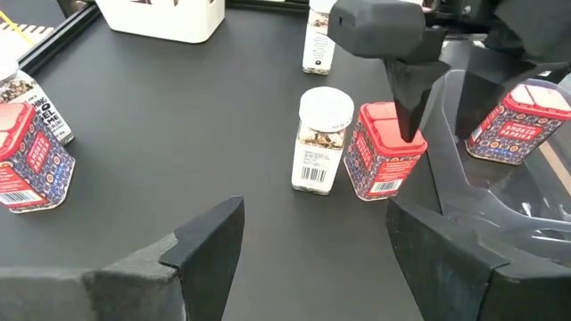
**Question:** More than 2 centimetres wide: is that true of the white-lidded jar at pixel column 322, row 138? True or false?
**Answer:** true

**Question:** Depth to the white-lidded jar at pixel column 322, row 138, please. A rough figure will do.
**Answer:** 24 centimetres

